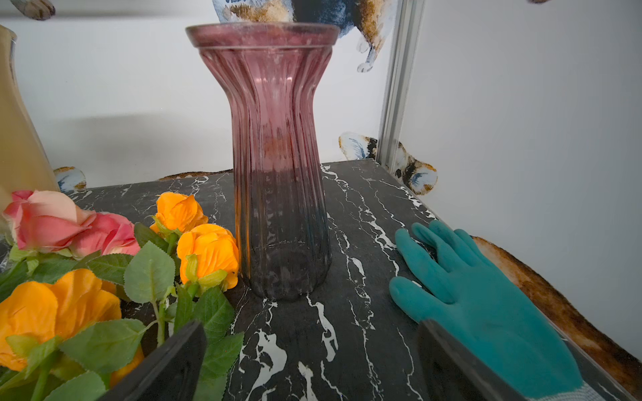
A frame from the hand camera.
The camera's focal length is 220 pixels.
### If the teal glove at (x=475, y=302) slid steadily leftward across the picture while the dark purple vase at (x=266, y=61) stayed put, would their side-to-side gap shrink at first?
yes

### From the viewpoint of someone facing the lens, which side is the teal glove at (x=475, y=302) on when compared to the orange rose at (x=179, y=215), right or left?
left

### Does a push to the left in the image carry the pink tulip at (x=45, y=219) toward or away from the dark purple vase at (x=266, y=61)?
away from

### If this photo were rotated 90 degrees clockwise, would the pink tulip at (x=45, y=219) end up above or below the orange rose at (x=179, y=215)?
above

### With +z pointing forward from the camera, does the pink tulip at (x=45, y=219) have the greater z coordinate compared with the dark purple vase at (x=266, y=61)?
yes

